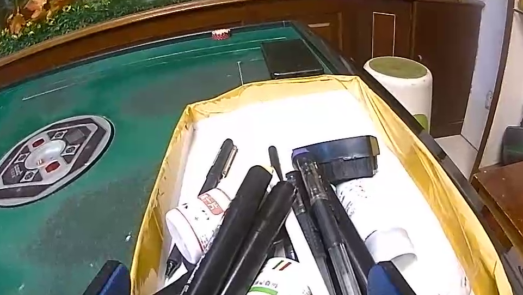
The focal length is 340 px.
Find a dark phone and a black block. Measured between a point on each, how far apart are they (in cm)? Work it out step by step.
Dark phone: pixel (290, 57), depth ≈ 50.0 cm
Black block: pixel (352, 155), depth ≈ 21.7 cm
Difference in the image plane ≈ 16.6 cm
Depth difference = 50.0 − 21.7 = 28.3 cm
Total distance = √(difference in the image plane² + depth difference²) = √(16.6² + 28.3²) = 32.8 cm
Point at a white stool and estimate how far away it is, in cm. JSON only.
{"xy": [401, 84], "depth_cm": 104.2}
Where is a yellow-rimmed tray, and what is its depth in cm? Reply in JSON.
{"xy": [438, 193], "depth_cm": 19.3}
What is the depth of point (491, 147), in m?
1.10
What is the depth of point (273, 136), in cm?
32.2
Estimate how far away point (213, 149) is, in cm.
32.4
